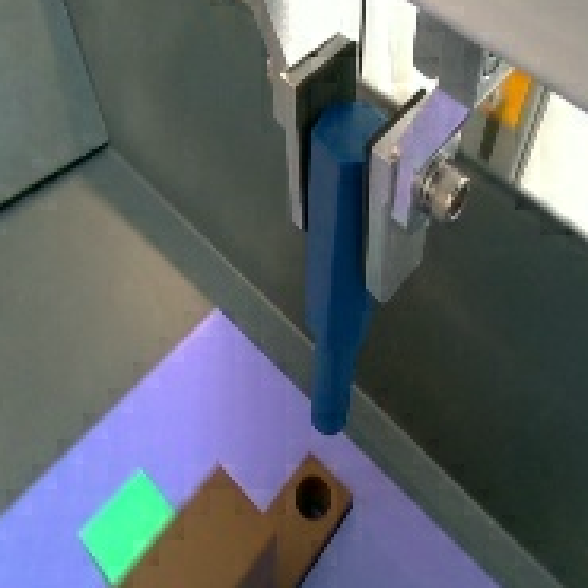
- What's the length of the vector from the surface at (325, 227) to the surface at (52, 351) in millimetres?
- The real-world distance between the surface at (325, 227) and the surface at (52, 351) is approximately 302 mm.
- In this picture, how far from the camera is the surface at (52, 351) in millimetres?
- From where the picture was taken, the surface at (52, 351) is about 373 mm away.
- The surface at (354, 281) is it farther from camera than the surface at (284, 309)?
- No.
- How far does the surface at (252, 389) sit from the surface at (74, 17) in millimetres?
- From the surface at (74, 17) to the surface at (252, 389) it is 350 mm.
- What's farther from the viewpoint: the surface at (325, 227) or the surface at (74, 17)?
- Between the surface at (325, 227) and the surface at (74, 17), the greater distance from the camera belongs to the surface at (74, 17).
